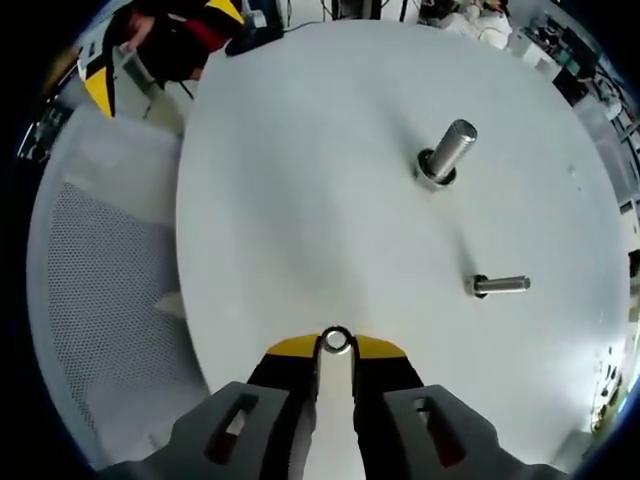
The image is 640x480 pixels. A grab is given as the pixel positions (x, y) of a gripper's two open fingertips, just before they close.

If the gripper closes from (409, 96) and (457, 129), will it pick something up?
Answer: No

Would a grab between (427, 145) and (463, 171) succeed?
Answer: Yes

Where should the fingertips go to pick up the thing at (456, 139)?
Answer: [[429, 142], [465, 167]]

